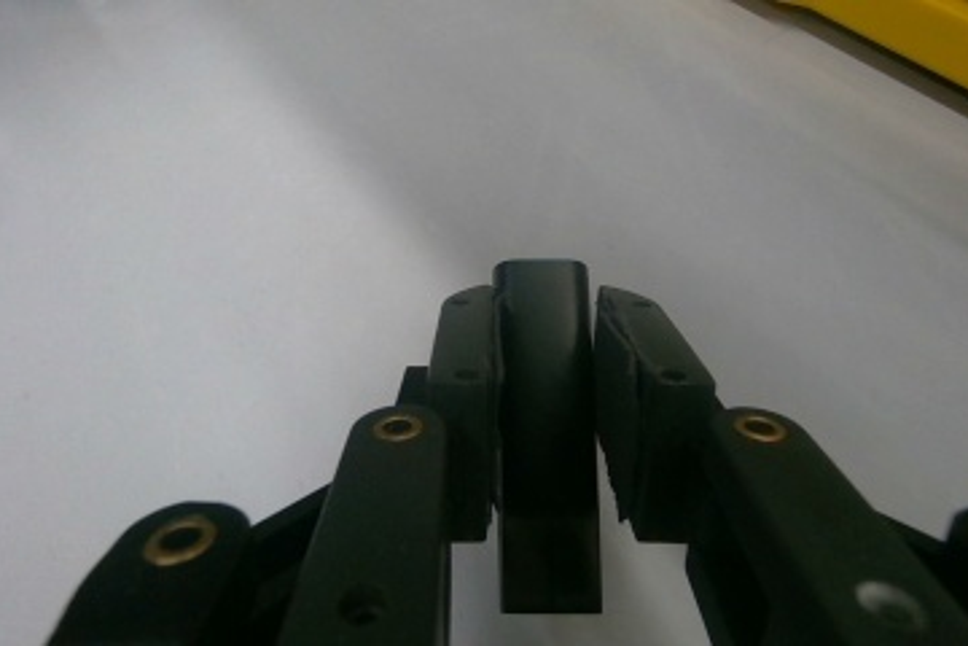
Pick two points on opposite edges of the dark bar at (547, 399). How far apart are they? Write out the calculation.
True span: about 5.4 cm
Edges: (545, 261), (551, 611)
Apparent span = sqrt((551 - 545)^2 + (611 - 261)^2) = 350 px
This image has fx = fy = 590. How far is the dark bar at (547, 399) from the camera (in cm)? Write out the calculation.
Distance from the camera = focal length * true span / apparent span = 590 * 5.4 / 350 = 9.1 cm
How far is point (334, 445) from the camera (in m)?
0.12
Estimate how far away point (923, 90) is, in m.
0.18
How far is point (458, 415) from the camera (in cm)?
7.4
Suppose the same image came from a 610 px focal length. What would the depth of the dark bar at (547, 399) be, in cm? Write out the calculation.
Distance from the camera = focal length * true span / apparent span = 610 * 5.4 / 350 = 9.4 cm
